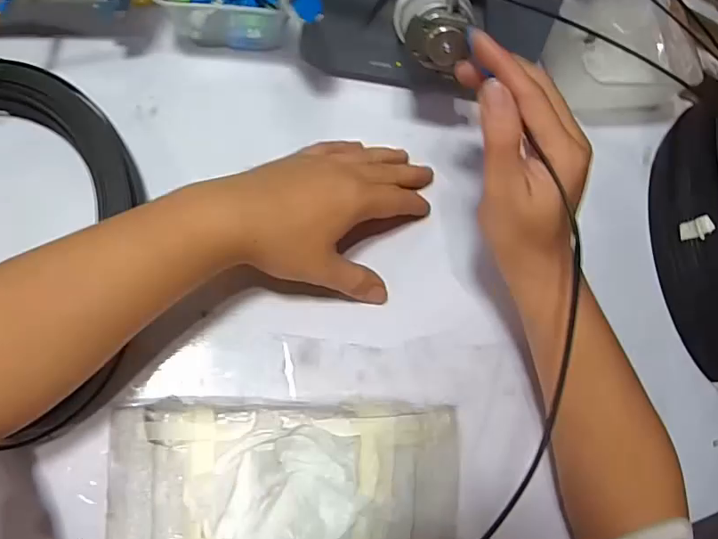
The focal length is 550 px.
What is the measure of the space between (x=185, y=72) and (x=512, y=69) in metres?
0.272

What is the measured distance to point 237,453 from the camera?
313mm

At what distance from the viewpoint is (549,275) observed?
0.328 meters

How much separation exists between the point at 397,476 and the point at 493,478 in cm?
9.0

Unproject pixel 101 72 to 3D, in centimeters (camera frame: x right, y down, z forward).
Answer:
(-21.0, -16.7, 40.2)

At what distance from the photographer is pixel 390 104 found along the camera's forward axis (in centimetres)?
45.3

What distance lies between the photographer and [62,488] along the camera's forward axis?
311mm

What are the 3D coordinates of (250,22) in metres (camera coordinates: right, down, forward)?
(-0.081, -0.201, 0.411)

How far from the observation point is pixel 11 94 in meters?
0.347

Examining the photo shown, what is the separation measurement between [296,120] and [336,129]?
3.3cm

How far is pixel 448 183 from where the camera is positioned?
0.439 meters

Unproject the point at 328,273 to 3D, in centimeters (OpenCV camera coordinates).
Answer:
(-2.0, 0.2, 35.1)

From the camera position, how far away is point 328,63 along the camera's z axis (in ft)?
1.428

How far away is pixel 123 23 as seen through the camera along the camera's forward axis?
0.418 m

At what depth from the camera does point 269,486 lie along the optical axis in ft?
1.018
